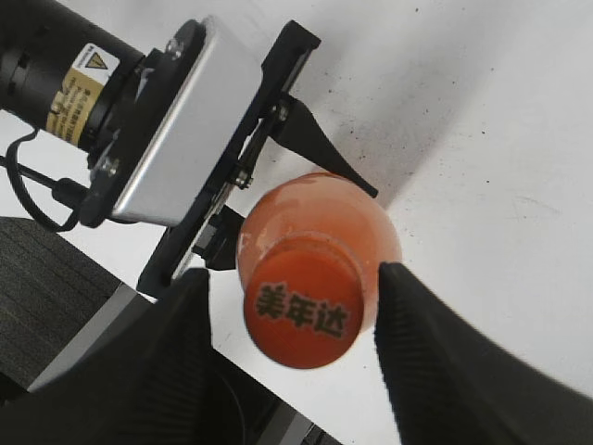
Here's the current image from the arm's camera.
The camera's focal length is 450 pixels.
Given the cap at column 303, row 311 and pixel column 504, row 150, return the one closer to the camera.
Answer: the cap at column 303, row 311
